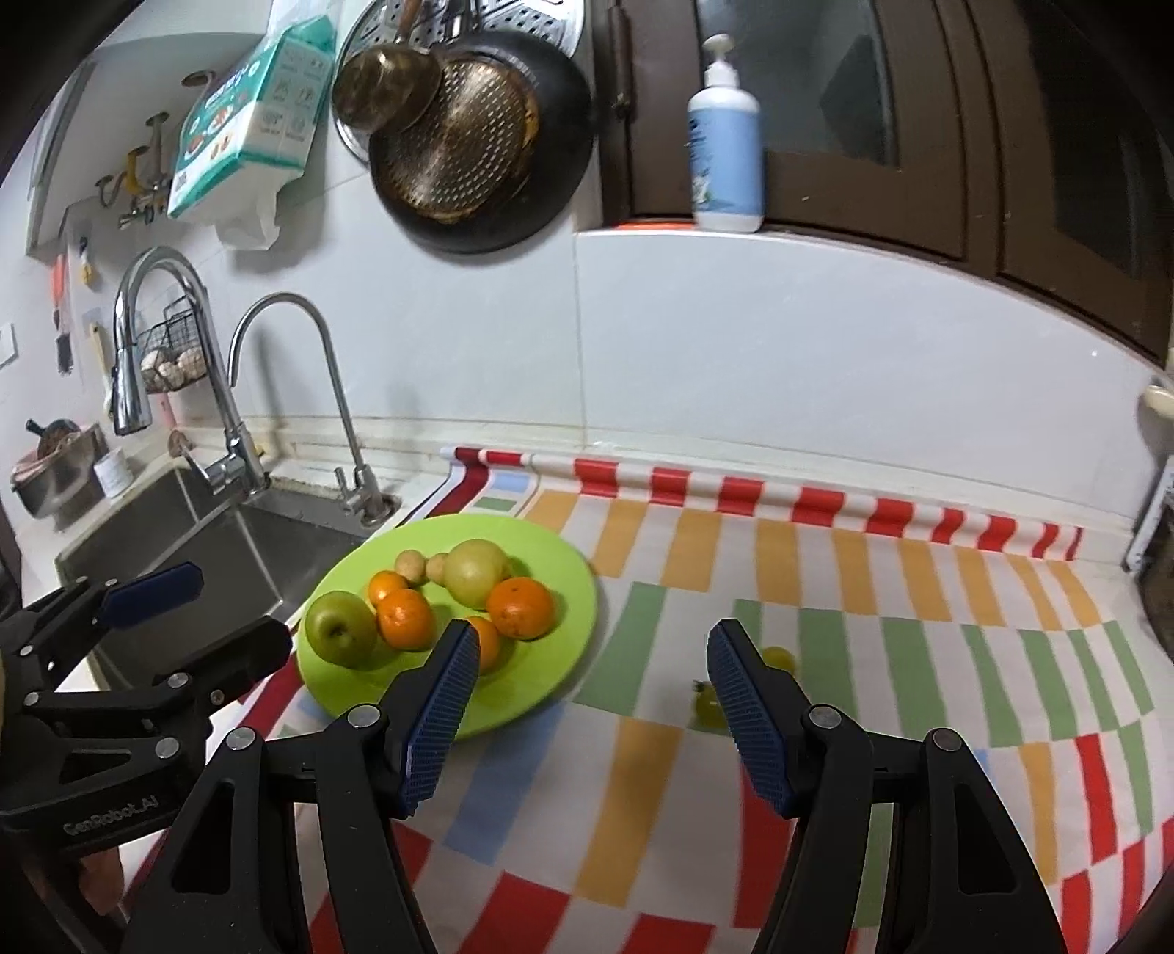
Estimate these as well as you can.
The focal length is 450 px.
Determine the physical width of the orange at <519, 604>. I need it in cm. 4 cm
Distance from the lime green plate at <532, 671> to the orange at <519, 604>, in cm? 4 cm
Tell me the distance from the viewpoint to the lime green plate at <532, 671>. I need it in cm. 26 cm
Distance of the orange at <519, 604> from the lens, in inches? 11 in
